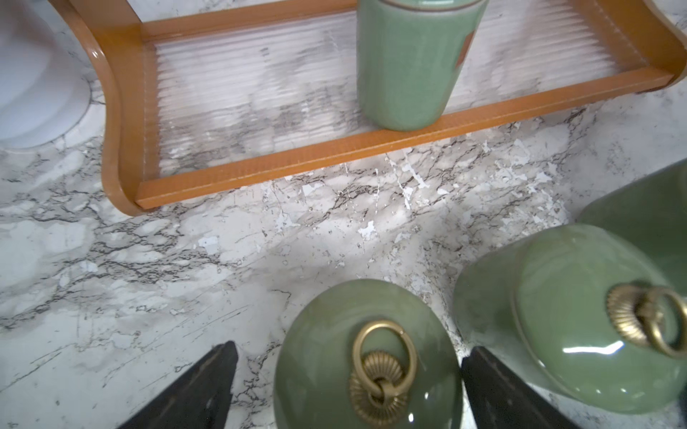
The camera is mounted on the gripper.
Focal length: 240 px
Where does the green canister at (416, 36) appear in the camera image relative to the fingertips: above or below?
above

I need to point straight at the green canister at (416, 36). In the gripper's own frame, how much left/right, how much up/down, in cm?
right by 3.8 cm, then up by 11.2 cm

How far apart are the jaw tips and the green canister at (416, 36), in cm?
15.2 cm

